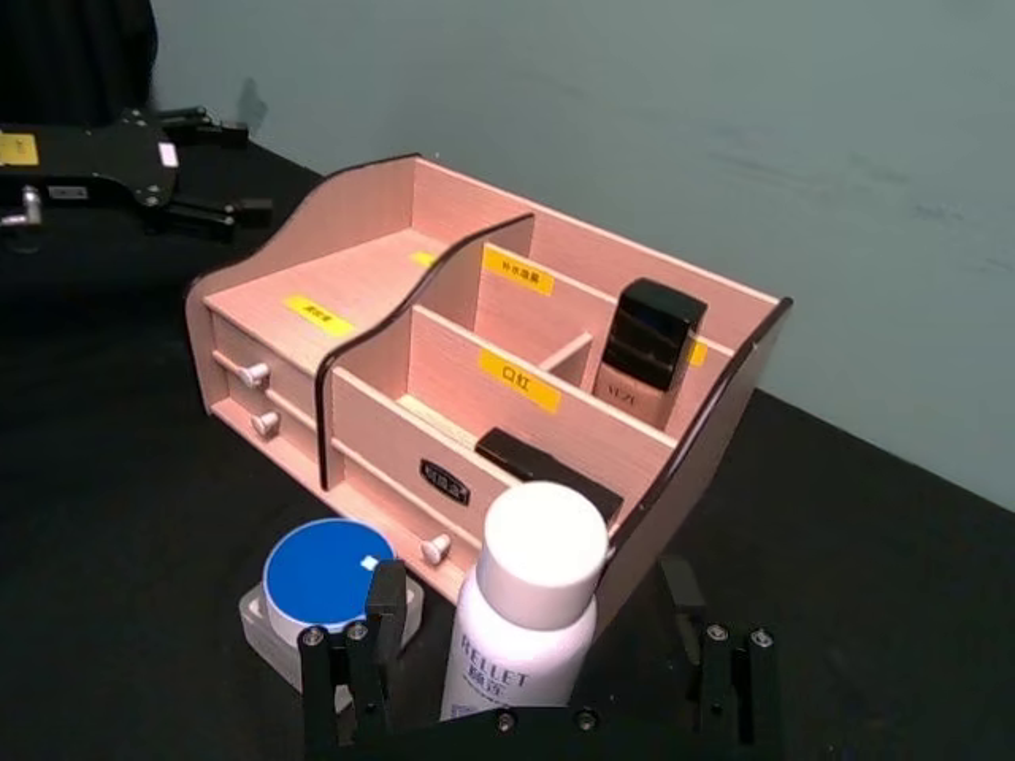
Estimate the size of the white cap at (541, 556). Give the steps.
Real span ≈ 4.1 cm
Endpoints: (529, 626), (555, 484)
Span in the image = √((555 - 529)² + (626 - 484)²) = 144 px
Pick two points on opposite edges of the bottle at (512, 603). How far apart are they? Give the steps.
Real span ≈ 4.1 cm
Endpoints: (460, 595), (595, 616)
Span in the image = √((595 - 460)² + (616 - 595)²) = 137 px
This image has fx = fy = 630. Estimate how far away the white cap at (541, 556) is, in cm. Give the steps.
Distance = focal length · real span / span in the image = 630 · 4.1 / 144 = 17.9 cm
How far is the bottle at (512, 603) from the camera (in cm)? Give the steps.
Distance = focal length · real span / span in the image = 630 · 4.1 / 137 = 18.9 cm
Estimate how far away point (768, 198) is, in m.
0.46
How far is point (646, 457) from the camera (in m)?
0.28
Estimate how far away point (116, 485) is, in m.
0.35
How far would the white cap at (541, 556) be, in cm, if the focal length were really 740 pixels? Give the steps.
Distance = focal length · real span / span in the image = 740 · 4.1 / 144 = 21.1 cm
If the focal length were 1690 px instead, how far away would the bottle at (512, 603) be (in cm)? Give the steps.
Distance = focal length · real span / span in the image = 1690 · 4.1 / 137 = 50.6 cm
